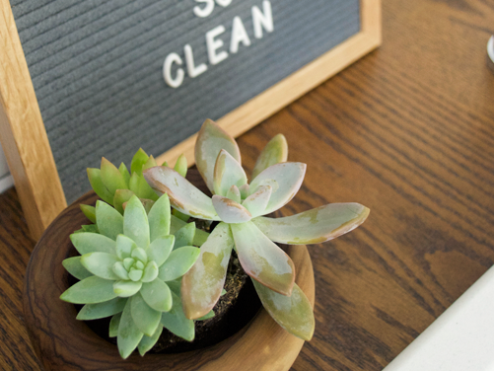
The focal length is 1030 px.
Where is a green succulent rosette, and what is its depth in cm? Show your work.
Location: (133, 272)
Endpoints: (129, 195), (141, 353)
Apparent size = √((141 - 129)² + (353 - 195)²) = 158 px
True size ≈ 7.4 cm
Distance from the camera = focal length × true size / apparent size = 1030 × 7.4 / 158 = 48.2 cm
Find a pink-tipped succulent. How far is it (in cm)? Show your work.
Location: (250, 225)
Endpoints: (199, 132), (312, 333)
Apparent size = √((312 - 199)² + (333 - 132)²) = 231 px
True size ≈ 11.1 cm
Distance from the camera = focal length × true size / apparent size = 1030 × 11.1 / 231 = 49.5 cm
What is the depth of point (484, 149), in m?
0.70
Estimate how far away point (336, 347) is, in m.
0.58
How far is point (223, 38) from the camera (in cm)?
70.1
